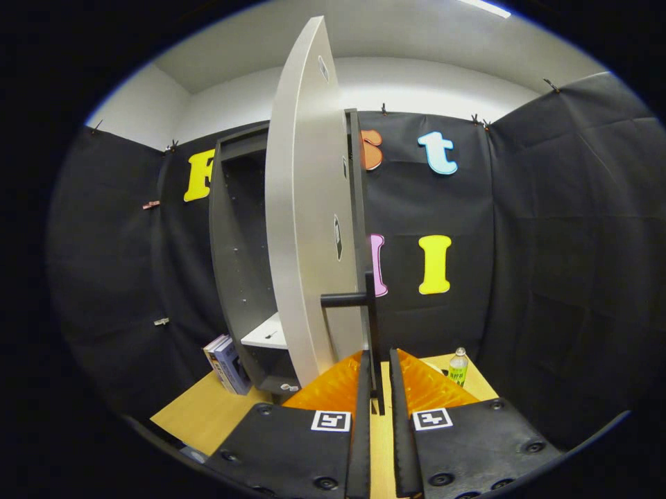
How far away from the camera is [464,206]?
0.86 metres

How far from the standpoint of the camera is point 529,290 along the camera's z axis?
2.137ft

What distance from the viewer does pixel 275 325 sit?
2.047 feet

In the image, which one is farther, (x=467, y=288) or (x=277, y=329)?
(x=467, y=288)

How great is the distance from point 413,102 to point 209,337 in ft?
5.39

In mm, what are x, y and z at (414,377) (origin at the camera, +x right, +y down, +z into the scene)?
(37, 72, 89)

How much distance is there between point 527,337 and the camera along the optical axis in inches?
24.44

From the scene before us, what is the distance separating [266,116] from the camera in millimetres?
956

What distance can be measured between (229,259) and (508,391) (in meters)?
1.34

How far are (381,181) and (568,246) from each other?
803 millimetres

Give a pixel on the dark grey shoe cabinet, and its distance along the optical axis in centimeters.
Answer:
[240, 249], 61.4 centimeters

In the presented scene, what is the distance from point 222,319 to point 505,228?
1.35 m

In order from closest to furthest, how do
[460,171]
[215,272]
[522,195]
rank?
[215,272], [522,195], [460,171]

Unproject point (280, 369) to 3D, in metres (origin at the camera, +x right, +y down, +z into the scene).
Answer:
(-0.189, 0.435, 0.626)

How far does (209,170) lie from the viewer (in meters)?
0.95

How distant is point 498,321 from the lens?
80.1 centimetres

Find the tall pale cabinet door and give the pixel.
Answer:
(306, 229)

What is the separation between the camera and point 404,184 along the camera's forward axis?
89.2 centimetres

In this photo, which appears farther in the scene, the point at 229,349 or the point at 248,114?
the point at 248,114
